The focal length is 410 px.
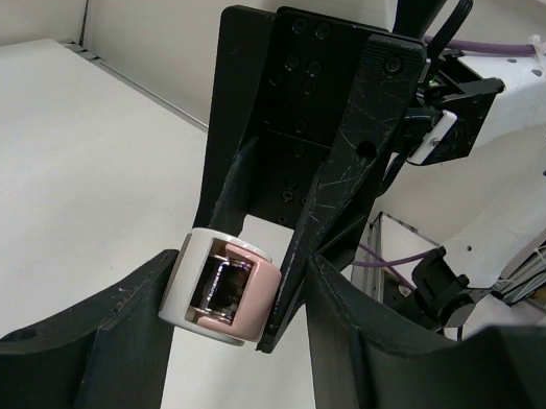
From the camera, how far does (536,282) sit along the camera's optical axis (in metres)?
0.750

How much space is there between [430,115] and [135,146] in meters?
0.490

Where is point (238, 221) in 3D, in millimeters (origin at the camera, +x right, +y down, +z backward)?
(-16, 8, -190)

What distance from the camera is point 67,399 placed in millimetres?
60

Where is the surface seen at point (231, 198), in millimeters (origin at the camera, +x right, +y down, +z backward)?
(-17, -2, -163)

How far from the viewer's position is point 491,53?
1.008ft

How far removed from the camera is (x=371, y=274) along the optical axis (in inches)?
26.29

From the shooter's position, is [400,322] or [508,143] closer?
[400,322]

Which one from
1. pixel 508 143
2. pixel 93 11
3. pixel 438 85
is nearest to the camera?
pixel 438 85

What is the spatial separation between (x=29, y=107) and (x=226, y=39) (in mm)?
547

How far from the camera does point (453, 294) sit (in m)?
0.511

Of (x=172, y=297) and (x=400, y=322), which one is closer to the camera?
(x=400, y=322)

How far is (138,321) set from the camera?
9.6 cm

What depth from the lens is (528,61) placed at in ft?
0.994

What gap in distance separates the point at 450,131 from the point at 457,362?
0.840ft

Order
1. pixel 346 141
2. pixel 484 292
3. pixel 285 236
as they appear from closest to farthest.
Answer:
pixel 346 141, pixel 484 292, pixel 285 236

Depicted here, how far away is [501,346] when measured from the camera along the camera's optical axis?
3.5 centimetres

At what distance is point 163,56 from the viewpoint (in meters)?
0.844

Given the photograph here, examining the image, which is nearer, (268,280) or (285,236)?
(268,280)

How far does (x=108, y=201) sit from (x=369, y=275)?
41.4 cm

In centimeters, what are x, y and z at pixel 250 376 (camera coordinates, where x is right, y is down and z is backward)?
(-2.5, 18.2, -42.7)

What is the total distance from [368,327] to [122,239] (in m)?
0.448

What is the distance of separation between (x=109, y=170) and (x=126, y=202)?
2.59 inches
